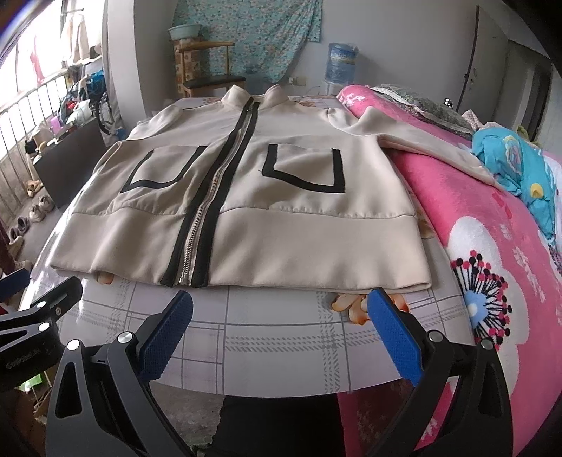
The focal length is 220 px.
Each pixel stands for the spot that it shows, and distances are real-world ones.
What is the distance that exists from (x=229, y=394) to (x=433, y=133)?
0.746 meters

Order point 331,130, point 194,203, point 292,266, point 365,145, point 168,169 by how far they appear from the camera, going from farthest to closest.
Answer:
point 331,130 → point 365,145 → point 168,169 → point 194,203 → point 292,266

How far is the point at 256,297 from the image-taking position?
184 mm

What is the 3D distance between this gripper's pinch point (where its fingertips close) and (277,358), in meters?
0.065

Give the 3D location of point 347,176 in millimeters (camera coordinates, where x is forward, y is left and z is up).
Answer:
(290, -97, 80)

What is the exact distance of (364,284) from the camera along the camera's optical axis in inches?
7.21

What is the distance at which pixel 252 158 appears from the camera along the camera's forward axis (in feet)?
1.012

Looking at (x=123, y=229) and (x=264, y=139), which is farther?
(x=264, y=139)

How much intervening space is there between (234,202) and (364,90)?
2.352 feet

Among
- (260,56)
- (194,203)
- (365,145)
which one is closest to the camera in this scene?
(194,203)

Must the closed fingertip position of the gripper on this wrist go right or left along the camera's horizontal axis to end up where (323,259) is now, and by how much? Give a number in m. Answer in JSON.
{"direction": "right", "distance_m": 0.041}

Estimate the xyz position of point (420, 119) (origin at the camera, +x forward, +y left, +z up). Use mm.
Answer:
(525, -466, 372)

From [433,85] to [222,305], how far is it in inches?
99.79

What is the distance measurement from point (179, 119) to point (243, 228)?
1.323 feet

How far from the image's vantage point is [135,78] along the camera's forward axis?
42.64 inches

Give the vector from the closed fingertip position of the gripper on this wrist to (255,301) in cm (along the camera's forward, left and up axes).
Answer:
(5.3, 2.1, -2.2)

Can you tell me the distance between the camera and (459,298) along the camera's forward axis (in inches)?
6.39

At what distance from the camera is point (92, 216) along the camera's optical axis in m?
0.235

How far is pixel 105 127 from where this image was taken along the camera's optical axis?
138.0cm

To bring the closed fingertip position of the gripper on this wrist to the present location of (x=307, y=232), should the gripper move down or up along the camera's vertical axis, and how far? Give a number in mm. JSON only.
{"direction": "up", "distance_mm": 37}

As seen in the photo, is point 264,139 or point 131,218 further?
point 264,139

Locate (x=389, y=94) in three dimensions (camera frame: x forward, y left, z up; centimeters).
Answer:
(58.3, -39.5, 49.5)

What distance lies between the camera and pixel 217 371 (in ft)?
0.462

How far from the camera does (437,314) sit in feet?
0.514

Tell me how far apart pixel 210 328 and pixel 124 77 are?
1986 mm

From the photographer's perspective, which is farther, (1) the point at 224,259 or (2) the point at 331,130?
(2) the point at 331,130

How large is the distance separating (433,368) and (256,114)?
0.530m
